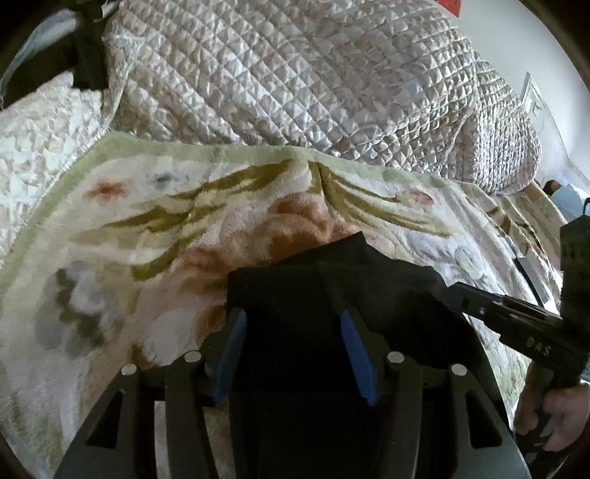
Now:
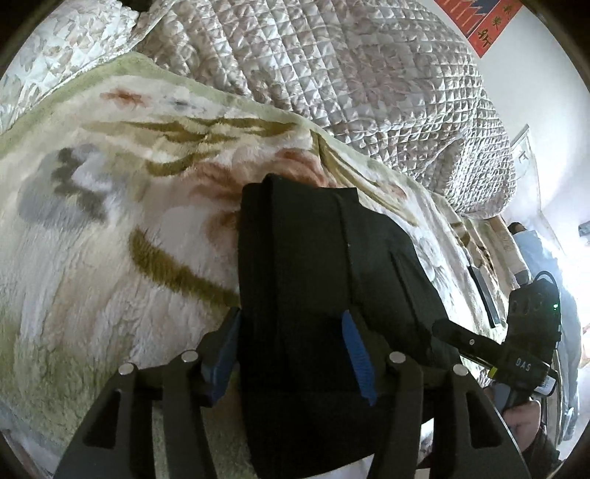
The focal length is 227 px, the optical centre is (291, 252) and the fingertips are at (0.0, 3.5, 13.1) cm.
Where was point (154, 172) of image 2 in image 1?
[141, 277]
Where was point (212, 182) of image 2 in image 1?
[200, 272]
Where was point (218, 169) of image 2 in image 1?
[204, 253]
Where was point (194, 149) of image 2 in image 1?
[178, 235]
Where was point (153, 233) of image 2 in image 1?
[148, 348]
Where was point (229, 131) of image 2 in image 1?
[214, 198]
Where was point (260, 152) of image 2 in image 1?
[251, 213]
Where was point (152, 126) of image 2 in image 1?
[134, 221]
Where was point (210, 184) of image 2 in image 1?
[197, 275]
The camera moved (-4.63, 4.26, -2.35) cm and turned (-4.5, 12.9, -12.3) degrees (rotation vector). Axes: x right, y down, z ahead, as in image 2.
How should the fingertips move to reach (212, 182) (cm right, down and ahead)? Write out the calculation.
In image 1: (200, 272)
Lens distortion: small
Without the rotation = (200, 272) rotated by (4.5, -12.9, 12.3) degrees = (133, 227)
Disparity in x = 133 - 212 = -79 px
Pixels from centre = 133 - 291 = -158 px
Depth = (focal length * move right - pixels from centre * move ahead) / disparity = (227 * (-4.63) - (-158) * (-2.35)) / (-79) = (-1051.01 - 371.3) / (-79) = -1422.31 / (-79) = 18.0 cm
Right of the camera: about -6.7 cm
Down from the camera: about -6.0 cm
Offset = (right, down, depth) - fingertips = (-6.7, -6.0, 18.0) - (0.0, 3.5, 13.1) = (-6.7, -9.5, 4.9) cm
Would closing now pinch that exact spot? no
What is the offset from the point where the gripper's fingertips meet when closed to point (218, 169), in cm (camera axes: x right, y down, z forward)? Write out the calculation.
In image 1: (204, 253)
Lens distortion: small
Without the rotation = (204, 253) rotated by (4.5, -12.9, 12.3) degrees = (142, 207)
Disparity in x = 142 - 218 = -76 px
Pixels from centre = 142 - 291 = -149 px
Depth = (focal length * move right - pixels from centre * move ahead) / disparity = (227 * (-4.63) - (-149) * (-2.35)) / (-76) = (-1051.01 - 350.15) / (-76) = -1401.16 / (-76) = 18.4 cm
Right of the camera: about -6.5 cm
Down from the camera: about -7.4 cm
Offset = (right, down, depth) - fingertips = (-6.5, -7.4, 18.4) - (0.0, 3.5, 13.1) = (-6.5, -10.9, 5.3) cm
Would closing now pinch that exact spot? no
